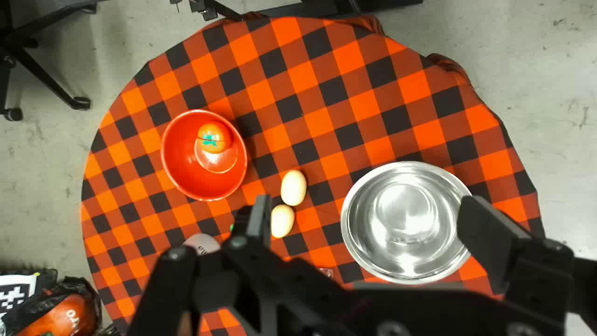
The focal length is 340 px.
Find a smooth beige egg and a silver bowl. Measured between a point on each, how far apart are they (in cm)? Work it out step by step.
Smooth beige egg: at (293, 190), depth ~ 57.9 cm
Silver bowl: at (401, 206), depth ~ 57.3 cm
Difference across the image ~ 18.3 cm
Depth difference = 57.9 - 57.3 = 0.6 cm
Distance = sqrt(difference across the image**2 + depth difference**2) = sqrt(18.3**2 + 0.6**2) = 18.3 cm
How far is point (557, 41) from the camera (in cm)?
103.8
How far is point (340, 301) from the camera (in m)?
0.083
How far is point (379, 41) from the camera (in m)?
0.524
